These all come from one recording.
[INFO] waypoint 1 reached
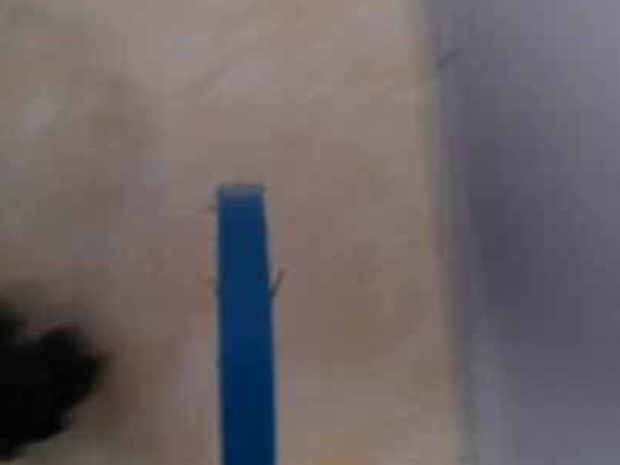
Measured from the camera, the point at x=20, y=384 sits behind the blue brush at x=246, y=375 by 54 millimetres.
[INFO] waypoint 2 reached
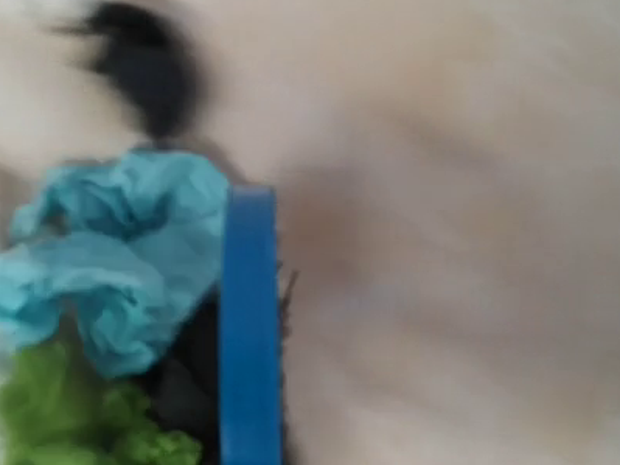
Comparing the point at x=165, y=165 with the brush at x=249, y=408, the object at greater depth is the point at x=165, y=165.
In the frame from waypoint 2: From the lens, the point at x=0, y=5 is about 182 millimetres away.
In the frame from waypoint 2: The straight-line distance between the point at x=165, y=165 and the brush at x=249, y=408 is 84 millimetres.
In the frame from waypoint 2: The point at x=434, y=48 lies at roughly 198 millimetres from the camera.
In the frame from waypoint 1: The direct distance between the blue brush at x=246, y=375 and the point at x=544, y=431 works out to 240 millimetres.
